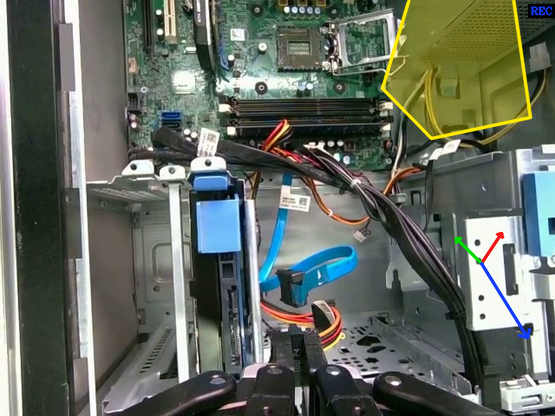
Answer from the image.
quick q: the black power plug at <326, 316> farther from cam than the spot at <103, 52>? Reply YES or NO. NO.
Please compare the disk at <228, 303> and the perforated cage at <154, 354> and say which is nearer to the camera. The disk is in front.
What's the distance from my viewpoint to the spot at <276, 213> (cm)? I'd estimate 33.2 centimetres.
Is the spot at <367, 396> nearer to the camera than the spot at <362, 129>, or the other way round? I'd say the spot at <367, 396>.
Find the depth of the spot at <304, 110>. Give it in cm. It's about 31.6 centimetres away.
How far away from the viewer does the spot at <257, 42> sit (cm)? Estimated at 32.1 centimetres.
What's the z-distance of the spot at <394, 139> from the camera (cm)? 33.9 centimetres from the camera.
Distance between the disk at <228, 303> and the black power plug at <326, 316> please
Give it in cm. Approximately 6.2 centimetres.
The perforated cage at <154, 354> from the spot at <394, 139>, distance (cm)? My estimate is 28.2 centimetres.
